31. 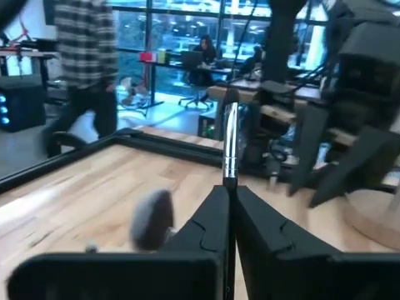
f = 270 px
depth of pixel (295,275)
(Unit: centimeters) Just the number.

4.9

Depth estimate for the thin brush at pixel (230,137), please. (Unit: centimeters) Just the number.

11.5

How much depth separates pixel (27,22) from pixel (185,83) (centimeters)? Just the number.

90.5

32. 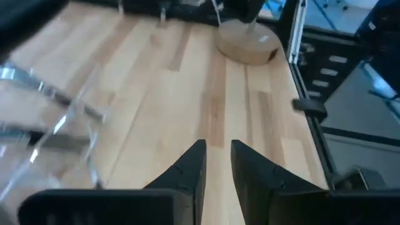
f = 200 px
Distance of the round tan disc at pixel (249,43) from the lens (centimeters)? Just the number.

43.6

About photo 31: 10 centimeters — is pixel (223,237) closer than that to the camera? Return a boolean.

True

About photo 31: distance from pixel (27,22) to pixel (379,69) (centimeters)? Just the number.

433.3

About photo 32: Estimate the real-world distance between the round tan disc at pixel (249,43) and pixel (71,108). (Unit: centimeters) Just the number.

35.6

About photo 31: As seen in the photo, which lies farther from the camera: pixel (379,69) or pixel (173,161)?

pixel (173,161)

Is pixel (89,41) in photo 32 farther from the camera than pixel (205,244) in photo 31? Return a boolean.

True

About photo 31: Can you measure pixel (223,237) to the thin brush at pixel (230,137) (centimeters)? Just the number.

5.8

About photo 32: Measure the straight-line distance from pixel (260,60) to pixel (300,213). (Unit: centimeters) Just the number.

42.8

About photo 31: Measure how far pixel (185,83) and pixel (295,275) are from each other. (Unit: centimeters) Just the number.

449.9

